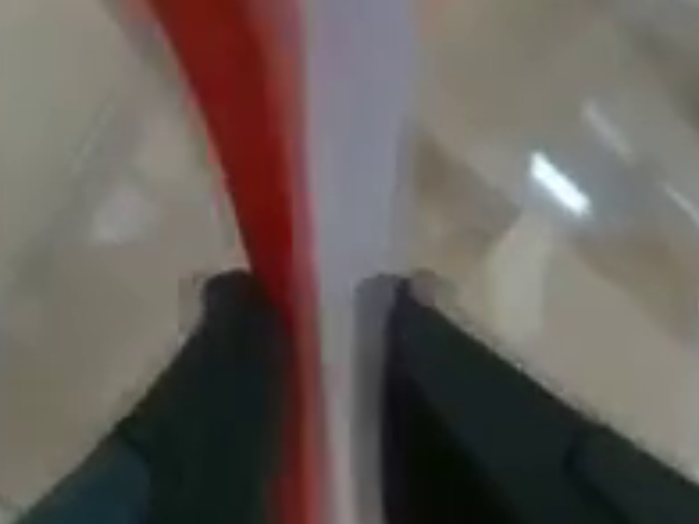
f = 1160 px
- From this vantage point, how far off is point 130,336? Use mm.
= 179
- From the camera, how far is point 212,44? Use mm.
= 125
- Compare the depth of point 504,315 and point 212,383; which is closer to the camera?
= point 212,383
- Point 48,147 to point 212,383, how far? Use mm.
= 103
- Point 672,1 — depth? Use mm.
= 178
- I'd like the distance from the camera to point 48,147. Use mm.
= 177
